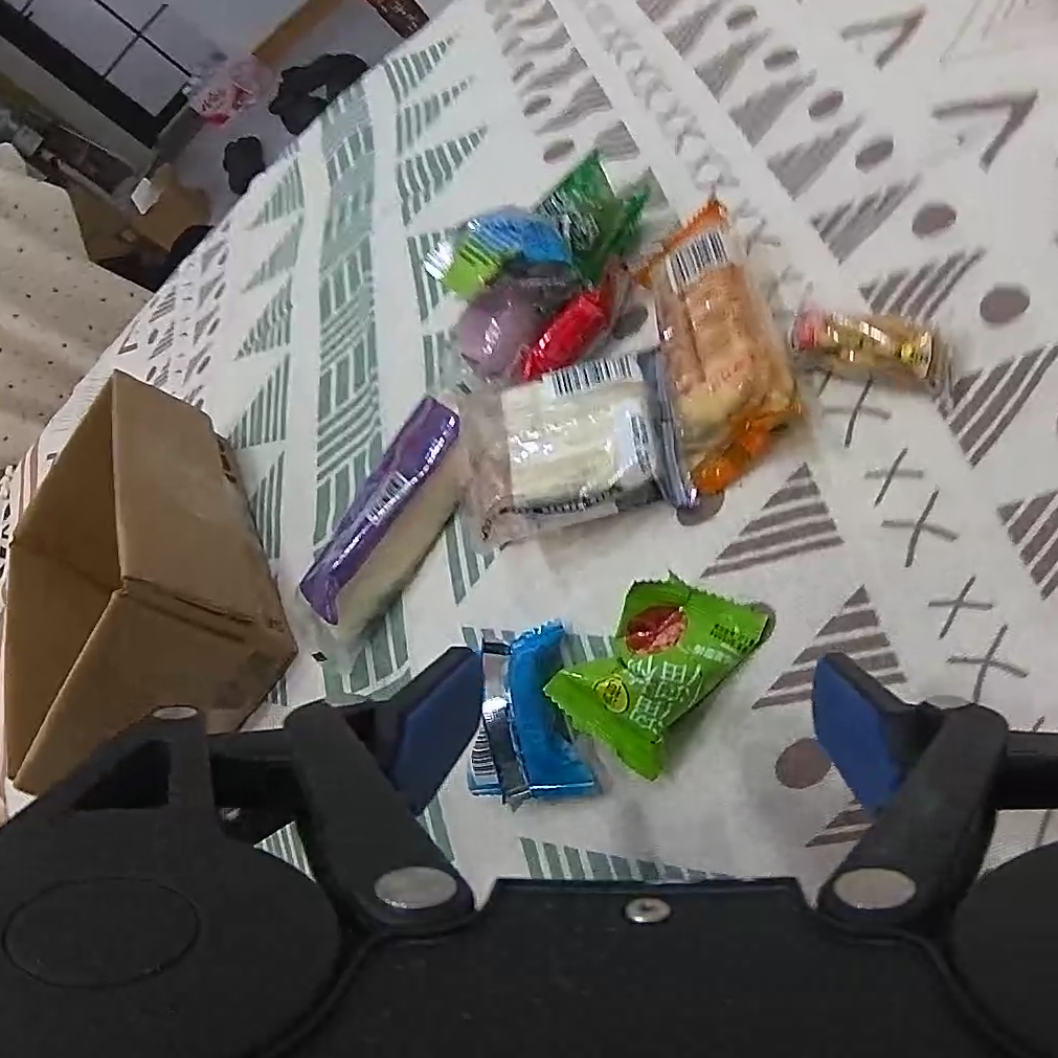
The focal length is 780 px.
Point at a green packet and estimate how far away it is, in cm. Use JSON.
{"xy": [680, 638], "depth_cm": 23.3}
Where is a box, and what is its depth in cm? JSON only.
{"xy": [145, 601], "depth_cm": 27.1}
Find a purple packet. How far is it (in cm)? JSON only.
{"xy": [402, 507], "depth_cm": 30.3}
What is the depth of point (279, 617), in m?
0.344
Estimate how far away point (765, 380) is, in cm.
24.7
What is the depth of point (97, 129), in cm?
252.8
